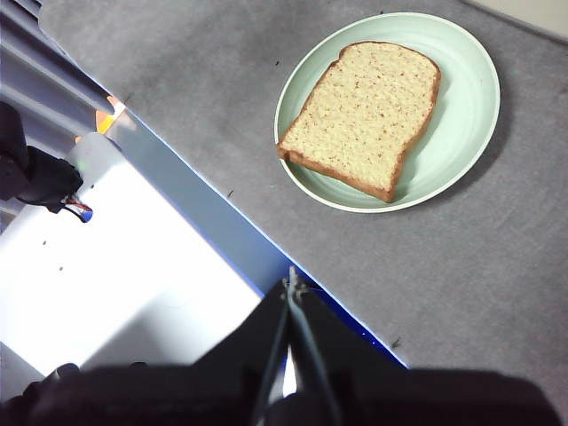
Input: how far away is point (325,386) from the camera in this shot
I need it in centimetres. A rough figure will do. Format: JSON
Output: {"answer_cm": 8}
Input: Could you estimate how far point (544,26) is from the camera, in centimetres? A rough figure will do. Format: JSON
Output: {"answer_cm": 32}
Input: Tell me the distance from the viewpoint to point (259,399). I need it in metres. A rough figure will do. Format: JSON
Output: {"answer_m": 0.07}
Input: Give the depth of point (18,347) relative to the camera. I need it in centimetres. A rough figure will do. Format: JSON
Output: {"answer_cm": 49}
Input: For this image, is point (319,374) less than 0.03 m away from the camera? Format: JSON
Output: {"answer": false}
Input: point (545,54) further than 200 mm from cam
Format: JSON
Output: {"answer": true}
